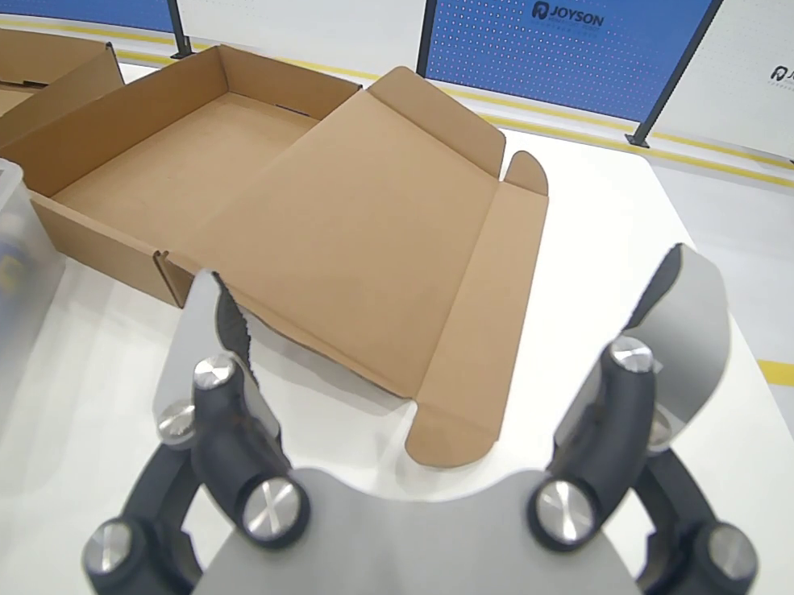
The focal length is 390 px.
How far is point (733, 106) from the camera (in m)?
2.294
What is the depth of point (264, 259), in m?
0.288
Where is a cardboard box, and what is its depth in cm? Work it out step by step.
Position in the image: (381, 245)
Edges: (280, 154), (518, 343)
Apparent span = sqrt((518 - 280)**2 + (343 - 154)**2) = 304 px
Real span ~ 27.2 cm
Distance from the camera = focal length * real span / apparent span = 390 * 27.2 / 304 = 34.9 cm
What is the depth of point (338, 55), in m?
2.361
